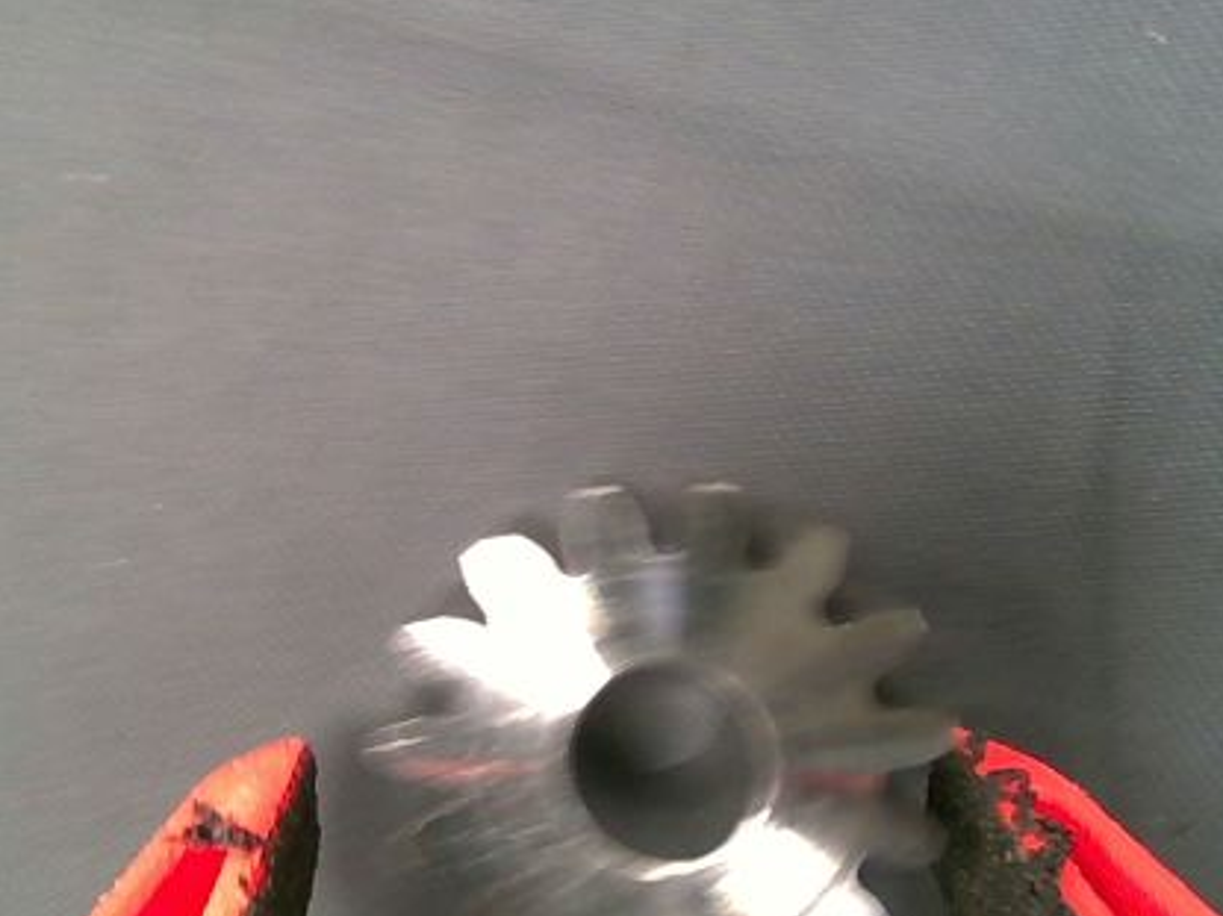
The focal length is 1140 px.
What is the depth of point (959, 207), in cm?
11.1
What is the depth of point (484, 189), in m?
0.110
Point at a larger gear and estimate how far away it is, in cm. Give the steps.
Location: (655, 749)
Endpoints: (429, 857), (886, 673)
Span in the image = sqrt((886 - 429)^2 + (857 - 673)^2) = 493 px
Physical span: about 3.9 cm
Distance = focal length * physical span / span in the image = 1140 * 3.9 / 493 = 9.0 cm
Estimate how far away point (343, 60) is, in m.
0.111
